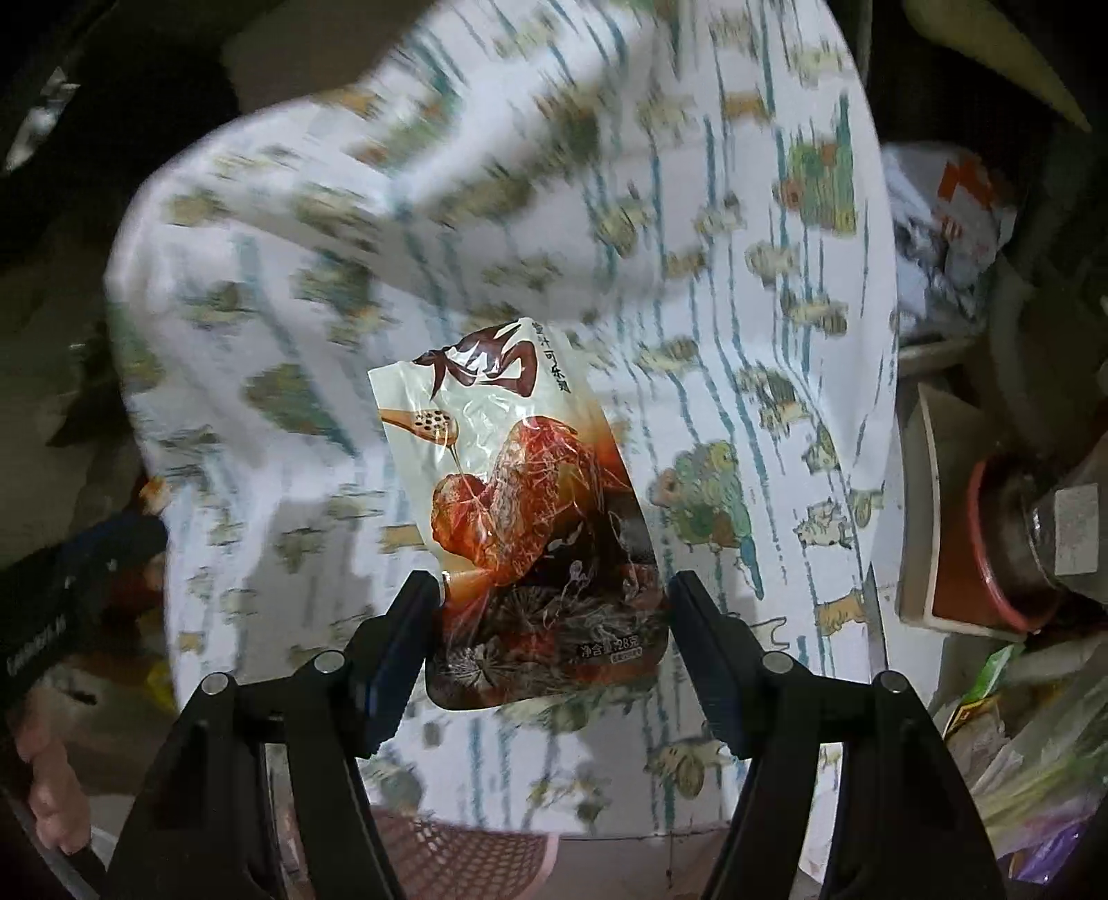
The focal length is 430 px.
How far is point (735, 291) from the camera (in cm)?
28.1
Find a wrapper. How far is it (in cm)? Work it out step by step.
Pixel: (502, 445)
Opposite edges: (419, 528), (631, 489)
Apparent size = √((631 − 419)² + (528 − 489)²) = 216 px
Actual size ≈ 6.3 cm
Distance from the camera = focal length × actual size / apparent size = 430 × 6.3 / 216 = 12.5 cm
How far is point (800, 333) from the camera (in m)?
0.283
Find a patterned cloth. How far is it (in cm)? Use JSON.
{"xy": [659, 179], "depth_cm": 21.1}
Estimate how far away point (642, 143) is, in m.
0.187
